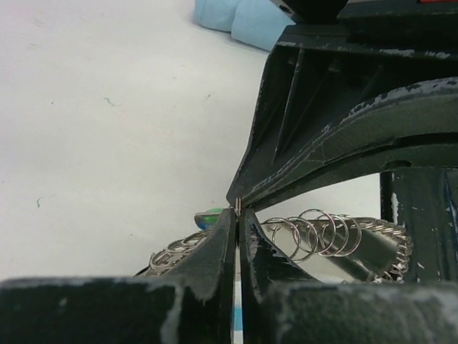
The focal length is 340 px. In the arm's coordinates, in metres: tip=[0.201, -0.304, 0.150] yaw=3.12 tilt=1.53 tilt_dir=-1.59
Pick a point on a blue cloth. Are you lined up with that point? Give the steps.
Blue cloth: pixel (233, 5)
Where the gripper would land if it went straight down: (237, 216)
Error right in the image ≈ -0.001 m
Error up in the image ≈ 0.379 m
Image right, in the arm's axes = (cos(yaw), sin(yaw)) = (cos(3.12), sin(3.12)) = (-1.000, 0.022)
Image up, in the arm's axes = (-sin(yaw), cos(yaw)) = (-0.022, -1.000)
Move = error right × image right + error up × image up = -0.001 × (-1.000, 0.022) + 0.379 × (-0.022, -1.000) = (-0.007, -0.379) m
New position = tip + move = (0.201, -0.304) + (-0.007, -0.379) = (0.194, -0.683) m
Length of the move = √((-0.007)² + (-0.379)²) = 0.379 m
Lined up (within 0.02 m)? 0.379 ≥ 0.02, so no
